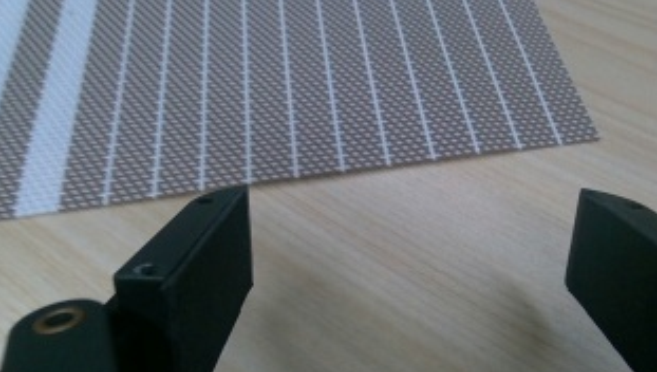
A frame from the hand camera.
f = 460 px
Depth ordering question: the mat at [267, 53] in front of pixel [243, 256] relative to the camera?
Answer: Nope.
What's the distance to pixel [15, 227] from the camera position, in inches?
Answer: 5.1in.
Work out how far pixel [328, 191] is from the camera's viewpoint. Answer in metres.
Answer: 0.130m.
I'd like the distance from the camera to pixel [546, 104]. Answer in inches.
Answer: 5.4in.
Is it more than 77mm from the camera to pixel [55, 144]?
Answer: Yep.
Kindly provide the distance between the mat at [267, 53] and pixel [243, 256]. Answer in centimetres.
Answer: 8.6cm.
